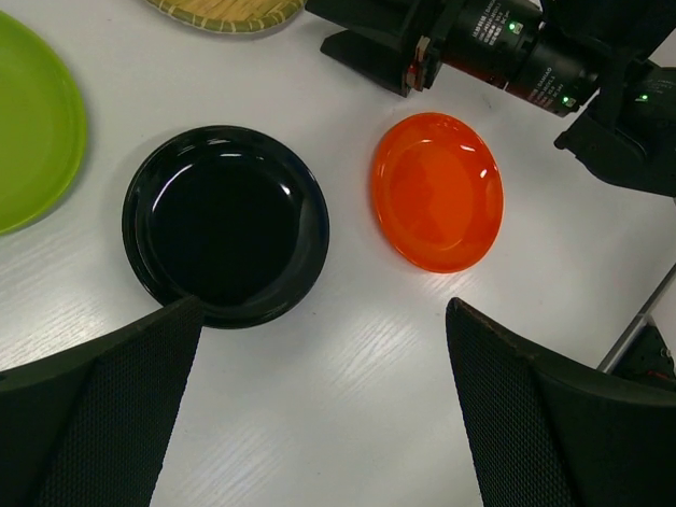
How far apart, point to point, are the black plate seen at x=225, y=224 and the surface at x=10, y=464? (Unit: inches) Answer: 10.3
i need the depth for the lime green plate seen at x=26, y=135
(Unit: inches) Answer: 10.6
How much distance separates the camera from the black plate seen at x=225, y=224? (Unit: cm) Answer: 31.8
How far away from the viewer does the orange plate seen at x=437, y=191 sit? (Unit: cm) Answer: 40.7
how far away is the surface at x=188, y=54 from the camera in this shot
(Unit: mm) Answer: 322
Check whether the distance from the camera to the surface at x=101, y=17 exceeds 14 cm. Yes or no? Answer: Yes
